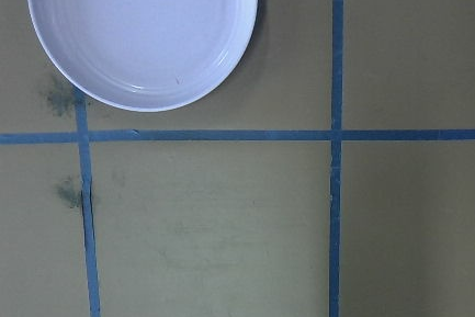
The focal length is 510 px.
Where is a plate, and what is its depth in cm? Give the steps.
Location: (146, 41)
Endpoints: (41, 41), (248, 41)
Size in pixels = 248 - 41 = 207 px
True size ≈ 18.1 cm
Distance = focal length × true size / size in pixels = 510 × 18.1 / 207 = 44.6 cm
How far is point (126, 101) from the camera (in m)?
0.46
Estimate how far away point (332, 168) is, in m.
0.49
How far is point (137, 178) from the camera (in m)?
0.49
